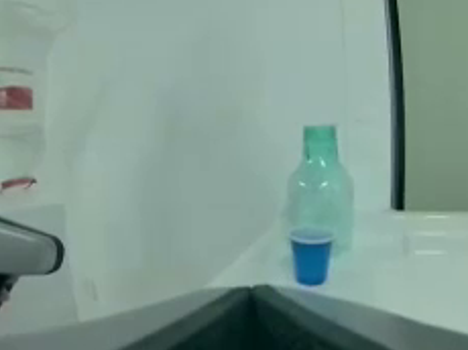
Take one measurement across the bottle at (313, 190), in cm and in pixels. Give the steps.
Physical size ≈ 12.2 cm
Endpoints: (287, 190), (353, 190)
Size in pixels = 353 − 287 = 66 px
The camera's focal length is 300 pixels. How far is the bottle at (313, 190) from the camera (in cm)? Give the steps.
Depth = focal length × physical size ÷ size in pixels = 300 × 12.2 ÷ 66 = 55.5 cm
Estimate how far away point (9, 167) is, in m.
0.643
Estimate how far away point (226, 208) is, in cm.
80.0
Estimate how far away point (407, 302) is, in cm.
37.7
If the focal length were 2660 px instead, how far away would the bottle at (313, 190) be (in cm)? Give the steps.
Depth = focal length × physical size ÷ size in pixels = 2660 × 12.2 ÷ 66 = 491.7 cm
